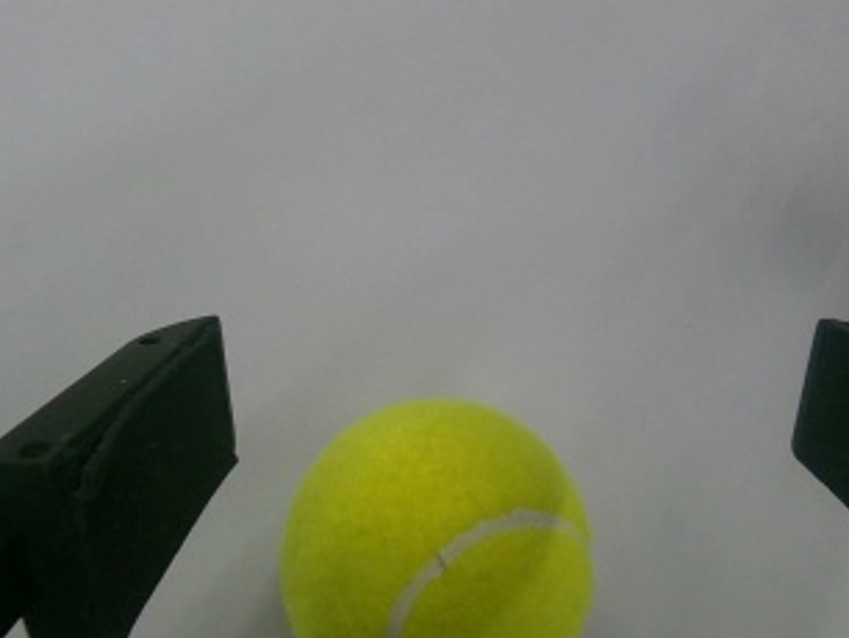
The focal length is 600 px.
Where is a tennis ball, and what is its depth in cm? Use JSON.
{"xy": [439, 570], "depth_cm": 10.2}
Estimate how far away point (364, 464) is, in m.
0.113
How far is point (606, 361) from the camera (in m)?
0.204
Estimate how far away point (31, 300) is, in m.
0.169
